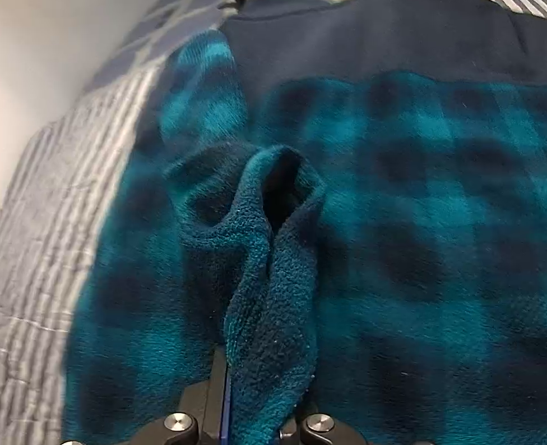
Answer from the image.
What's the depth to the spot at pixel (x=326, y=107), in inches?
around 7.8in
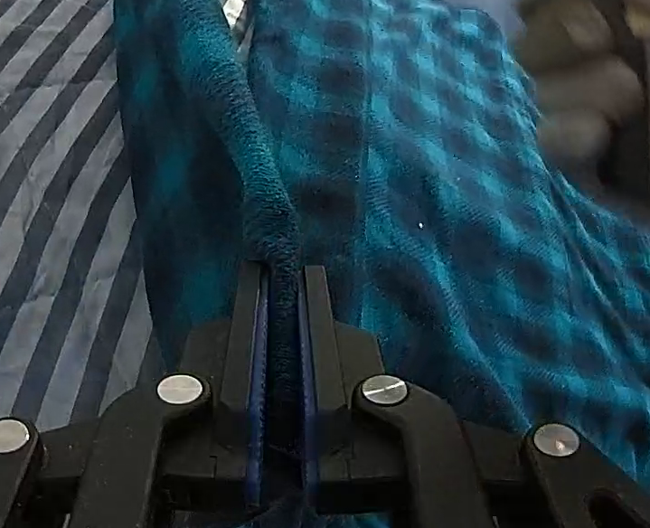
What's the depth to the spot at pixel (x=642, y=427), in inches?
around 14.4in
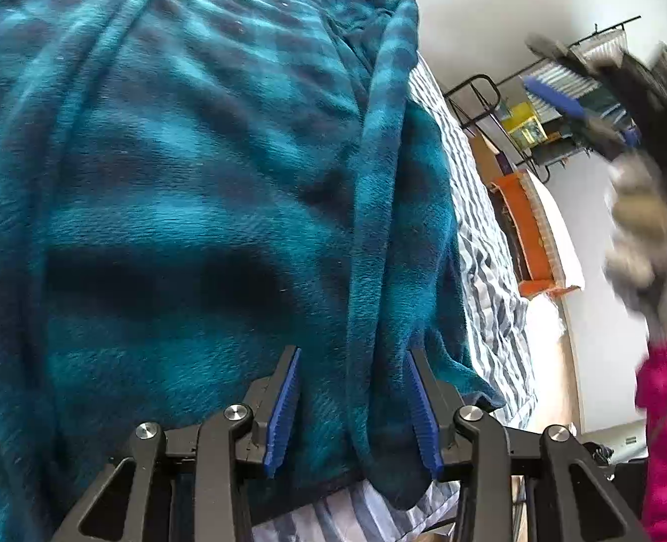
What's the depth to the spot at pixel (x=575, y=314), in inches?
around 104.6in
